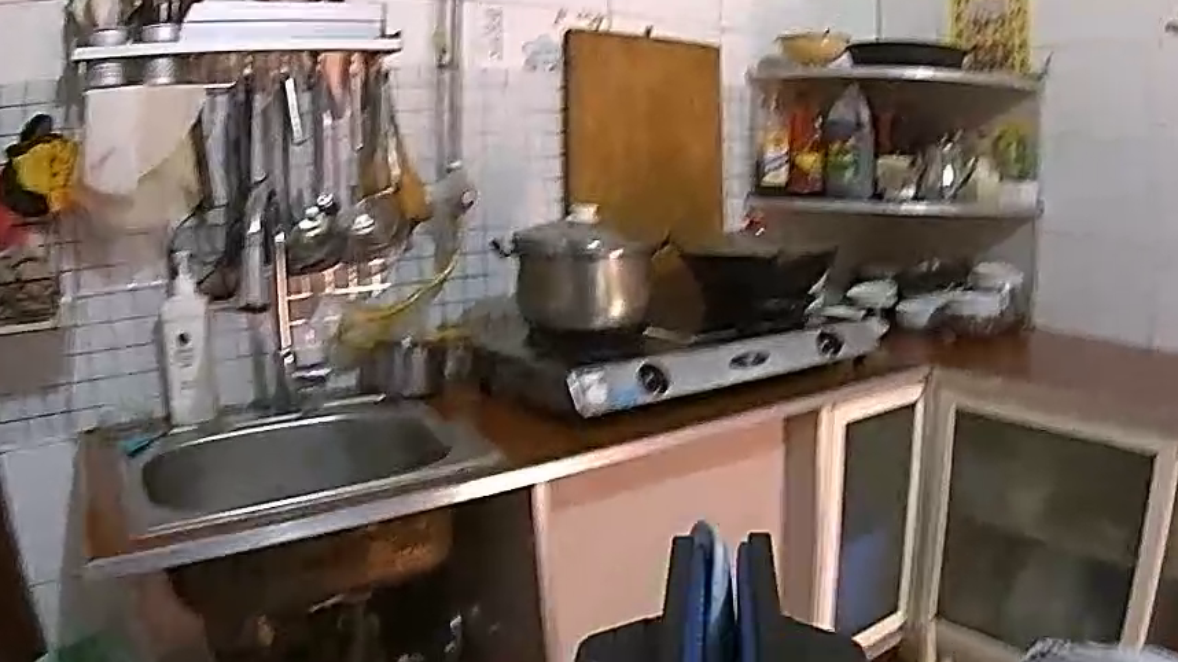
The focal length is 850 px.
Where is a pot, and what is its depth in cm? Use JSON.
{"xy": [578, 276], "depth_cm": 134.7}
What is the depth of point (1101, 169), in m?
1.900
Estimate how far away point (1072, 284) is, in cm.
200.9
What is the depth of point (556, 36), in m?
1.652
